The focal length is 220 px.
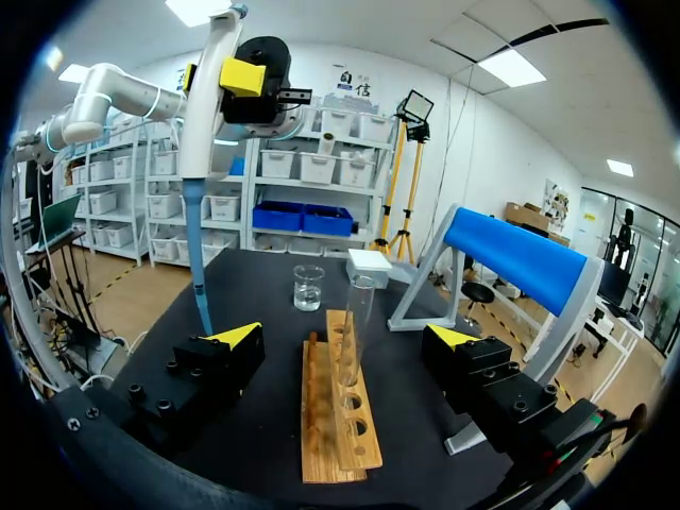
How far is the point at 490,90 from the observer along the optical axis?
192.2 cm

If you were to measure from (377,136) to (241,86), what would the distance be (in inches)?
73.02

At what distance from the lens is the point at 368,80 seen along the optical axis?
1955mm

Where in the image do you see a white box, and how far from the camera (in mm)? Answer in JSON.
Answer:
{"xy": [369, 260], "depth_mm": 620}

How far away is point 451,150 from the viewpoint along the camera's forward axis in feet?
7.667

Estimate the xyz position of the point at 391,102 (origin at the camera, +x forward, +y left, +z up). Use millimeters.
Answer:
(2072, -517, 1627)

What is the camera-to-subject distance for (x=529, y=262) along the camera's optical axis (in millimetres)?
194

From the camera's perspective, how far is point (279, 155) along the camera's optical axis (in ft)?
5.449

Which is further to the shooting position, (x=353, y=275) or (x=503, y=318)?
(x=503, y=318)

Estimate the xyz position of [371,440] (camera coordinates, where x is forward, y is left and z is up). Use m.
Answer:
(0.141, -0.023, -0.166)

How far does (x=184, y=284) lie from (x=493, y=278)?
3458mm

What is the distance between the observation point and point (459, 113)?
2175mm

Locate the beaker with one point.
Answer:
(309,288)

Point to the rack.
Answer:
(335, 415)

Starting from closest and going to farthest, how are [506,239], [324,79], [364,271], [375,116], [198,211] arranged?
[198,211], [506,239], [364,271], [375,116], [324,79]

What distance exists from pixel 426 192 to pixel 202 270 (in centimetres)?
262.1

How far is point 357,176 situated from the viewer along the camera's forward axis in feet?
5.886

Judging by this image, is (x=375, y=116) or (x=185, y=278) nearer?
(x=375, y=116)

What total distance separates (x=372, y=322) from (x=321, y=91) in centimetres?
237.3

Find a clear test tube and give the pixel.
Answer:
[360, 312]

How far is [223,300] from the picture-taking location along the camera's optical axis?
0.440 metres
